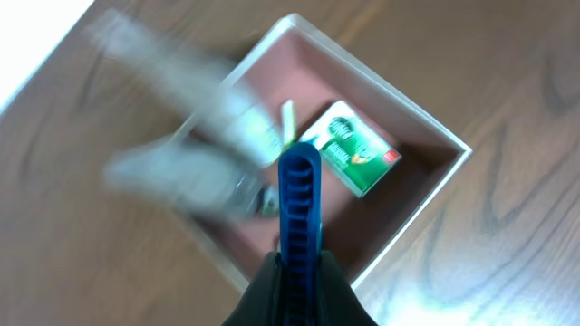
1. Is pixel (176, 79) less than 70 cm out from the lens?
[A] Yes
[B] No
A
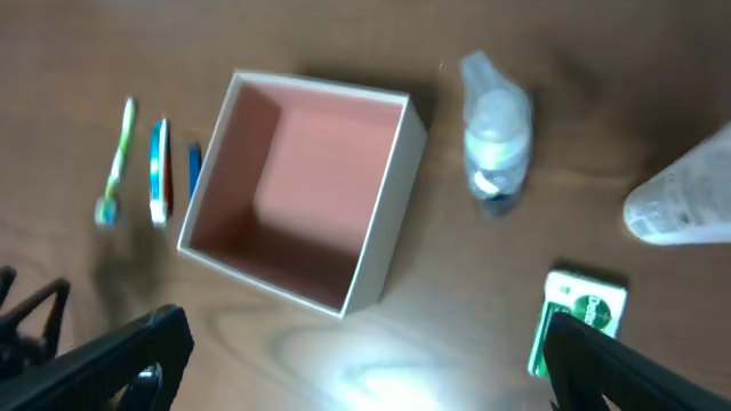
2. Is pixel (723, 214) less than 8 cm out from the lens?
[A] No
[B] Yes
A
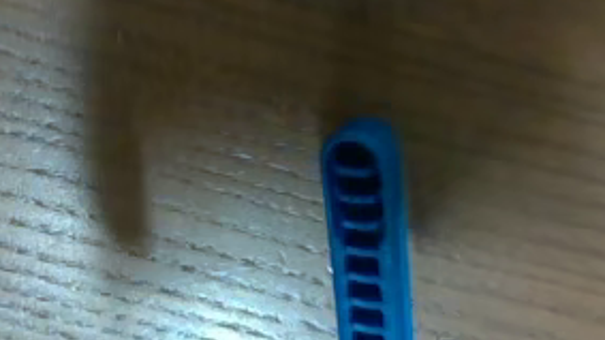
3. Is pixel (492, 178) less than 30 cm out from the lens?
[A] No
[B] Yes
B
